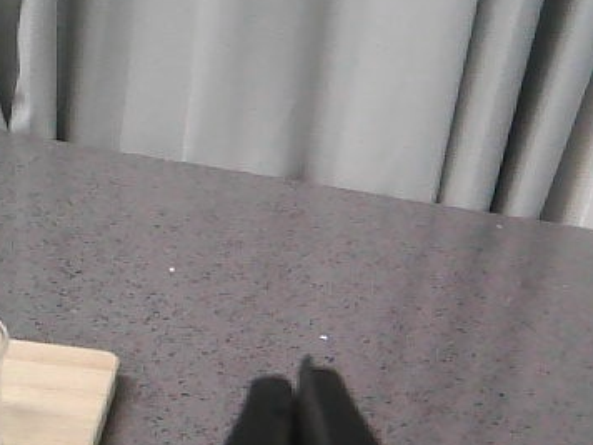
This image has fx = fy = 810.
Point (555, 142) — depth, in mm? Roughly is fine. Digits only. 722
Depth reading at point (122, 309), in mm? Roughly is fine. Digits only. 506
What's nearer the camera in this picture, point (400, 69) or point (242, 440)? point (242, 440)
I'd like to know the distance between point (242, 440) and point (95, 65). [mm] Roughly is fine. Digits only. 664
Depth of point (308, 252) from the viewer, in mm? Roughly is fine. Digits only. 615
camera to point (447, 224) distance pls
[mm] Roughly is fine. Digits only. 704
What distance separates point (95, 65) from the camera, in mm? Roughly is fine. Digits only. 714
